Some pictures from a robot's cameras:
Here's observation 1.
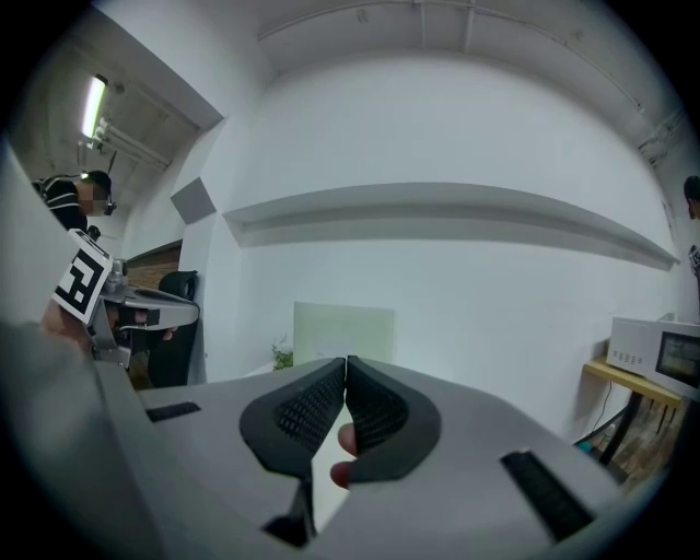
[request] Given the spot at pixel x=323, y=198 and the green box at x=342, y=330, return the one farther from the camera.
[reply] The spot at pixel x=323, y=198.
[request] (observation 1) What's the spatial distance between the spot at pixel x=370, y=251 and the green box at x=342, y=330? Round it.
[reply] 0.42 metres.
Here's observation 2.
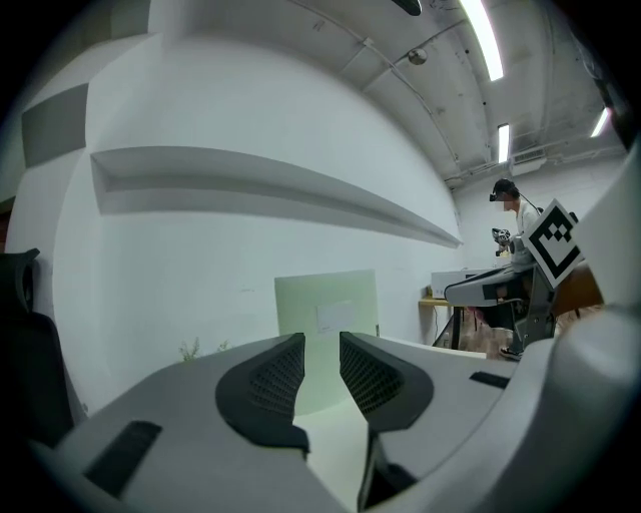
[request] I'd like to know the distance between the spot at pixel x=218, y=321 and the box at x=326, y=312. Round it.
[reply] 0.40 metres.
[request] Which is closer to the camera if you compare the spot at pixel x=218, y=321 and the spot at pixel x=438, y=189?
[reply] The spot at pixel x=218, y=321.
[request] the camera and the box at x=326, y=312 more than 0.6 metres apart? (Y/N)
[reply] N.
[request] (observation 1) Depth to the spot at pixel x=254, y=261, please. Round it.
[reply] 0.82 metres.
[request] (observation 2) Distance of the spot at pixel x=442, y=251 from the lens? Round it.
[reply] 2.02 metres.
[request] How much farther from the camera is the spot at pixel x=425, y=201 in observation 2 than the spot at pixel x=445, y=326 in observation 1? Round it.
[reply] 0.80 metres.
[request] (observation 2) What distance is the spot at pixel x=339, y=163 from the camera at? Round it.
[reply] 0.65 metres.
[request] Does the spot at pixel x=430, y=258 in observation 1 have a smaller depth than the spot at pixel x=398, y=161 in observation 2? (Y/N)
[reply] Y.
